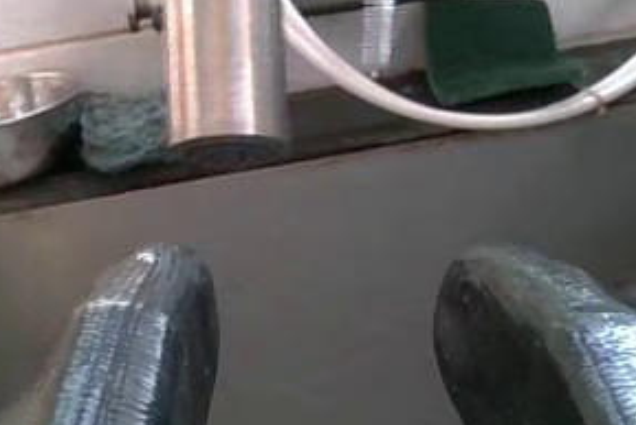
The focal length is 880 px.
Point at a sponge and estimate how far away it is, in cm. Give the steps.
Location: (494, 47)
Endpoints: (428, 56), (554, 33)
Apparent size = sqrt((554 - 428)^2 + (56 - 33)^2) = 128 px
True size: about 6.3 cm
Depth = focal length * true size / apparent size = 880 * 6.3 / 128 = 43.3 cm
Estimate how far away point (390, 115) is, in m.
0.408
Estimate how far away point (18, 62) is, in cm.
42.3
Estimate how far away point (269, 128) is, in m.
0.169
